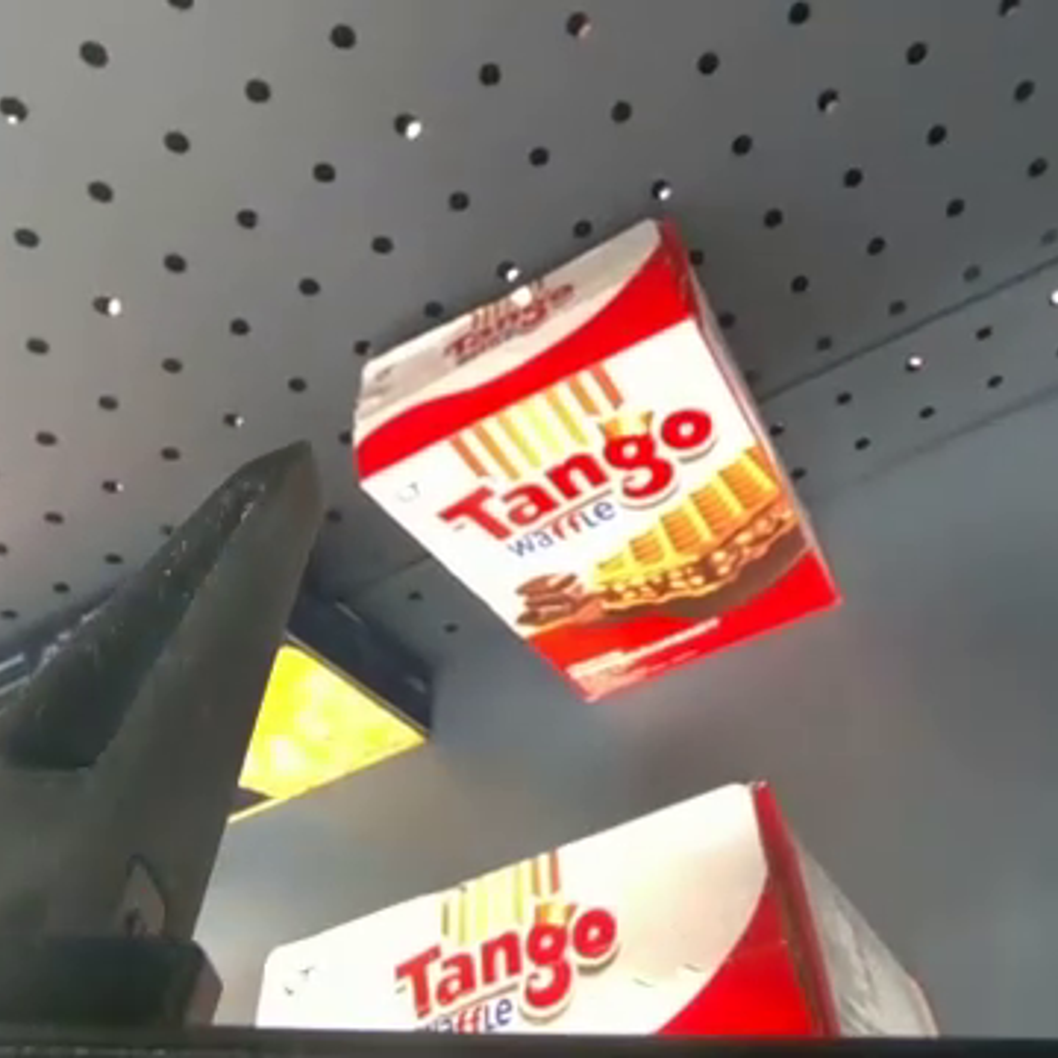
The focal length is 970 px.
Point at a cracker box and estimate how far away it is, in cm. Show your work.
Position in the image: (568, 459)
Opposite edges: (432, 553), (750, 407)
Span in pixels = sqrt((750 - 432)**2 + (553 - 407)**2) = 350 px
True span ~ 9.9 cm
Distance from the camera = focal length * true span / span in pixels = 970 * 9.9 / 350 = 27.4 cm
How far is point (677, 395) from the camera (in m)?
0.252
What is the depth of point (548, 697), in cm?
36.0
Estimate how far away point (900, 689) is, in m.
0.302
